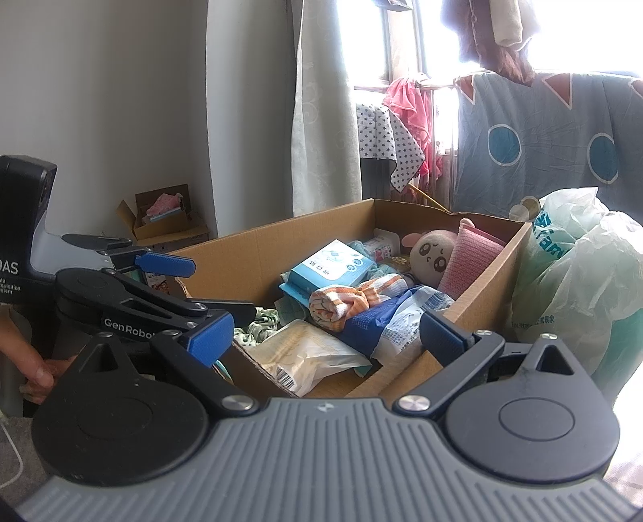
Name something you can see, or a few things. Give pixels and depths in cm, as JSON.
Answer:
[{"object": "smaller cardboard box", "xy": [169, 219], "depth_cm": 92.0}]

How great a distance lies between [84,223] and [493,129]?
201.5 cm

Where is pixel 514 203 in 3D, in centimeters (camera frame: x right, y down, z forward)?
(99.7, -22.1, 135.0)

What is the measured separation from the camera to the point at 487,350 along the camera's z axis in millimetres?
74

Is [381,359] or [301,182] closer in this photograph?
[381,359]

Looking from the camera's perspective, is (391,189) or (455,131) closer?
(391,189)

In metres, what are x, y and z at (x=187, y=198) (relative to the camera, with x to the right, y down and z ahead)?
(-0.544, -0.182, 1.085)

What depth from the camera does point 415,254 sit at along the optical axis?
408 millimetres

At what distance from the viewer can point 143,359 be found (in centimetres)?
7.3

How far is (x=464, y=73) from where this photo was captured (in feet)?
4.606

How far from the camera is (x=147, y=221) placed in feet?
3.036

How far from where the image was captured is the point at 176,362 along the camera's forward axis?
0.068 meters

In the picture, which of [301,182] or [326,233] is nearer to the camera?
[326,233]

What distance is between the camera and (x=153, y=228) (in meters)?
0.894

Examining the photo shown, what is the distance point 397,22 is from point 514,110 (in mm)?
1294

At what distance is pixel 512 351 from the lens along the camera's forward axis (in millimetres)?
76

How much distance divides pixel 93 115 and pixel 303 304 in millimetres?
1159

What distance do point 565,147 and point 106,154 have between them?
2021mm
